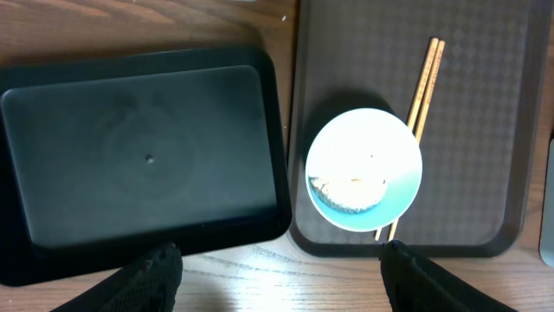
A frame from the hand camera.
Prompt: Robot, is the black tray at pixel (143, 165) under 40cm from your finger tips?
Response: yes

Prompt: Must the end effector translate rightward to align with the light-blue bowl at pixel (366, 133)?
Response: yes

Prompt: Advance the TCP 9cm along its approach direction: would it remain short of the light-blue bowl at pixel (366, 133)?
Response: yes

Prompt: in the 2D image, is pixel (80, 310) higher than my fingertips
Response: no

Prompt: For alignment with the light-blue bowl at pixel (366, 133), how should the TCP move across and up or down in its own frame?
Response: 9.3cm right, 3.7cm down

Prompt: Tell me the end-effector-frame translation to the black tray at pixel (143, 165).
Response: 14.0cm left, 6.3cm down, 18.6cm forward

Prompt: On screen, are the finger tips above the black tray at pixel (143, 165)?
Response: no

